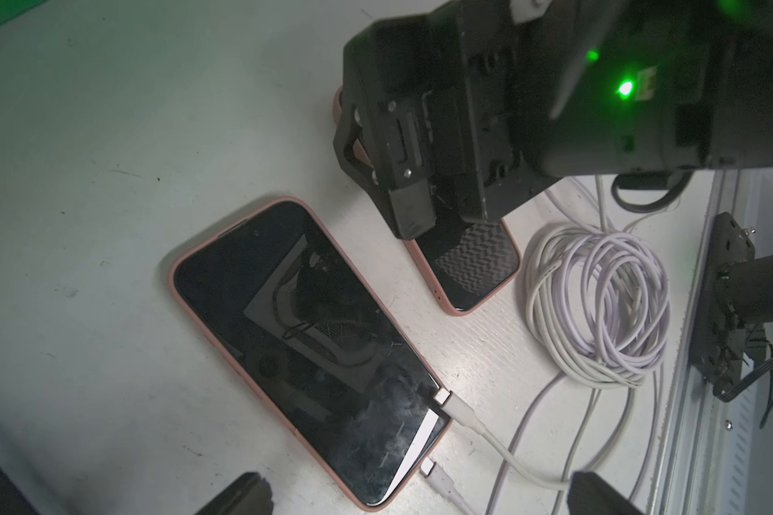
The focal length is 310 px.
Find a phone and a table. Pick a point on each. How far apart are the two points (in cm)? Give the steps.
Phone: pixel (304, 341), depth ≈ 15.9 cm
Table: pixel (70, 195), depth ≈ 13.8 cm
Offset in the image plane ≈ 11.7 cm
Depth offset = 15.9 − 13.8 = 2.1 cm
Distance = √(offset in the image plane² + depth offset²) = √(11.7² + 2.1²) = 11.9 cm
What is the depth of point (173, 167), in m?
0.156
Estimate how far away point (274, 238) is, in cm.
16.4
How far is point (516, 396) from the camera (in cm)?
21.5
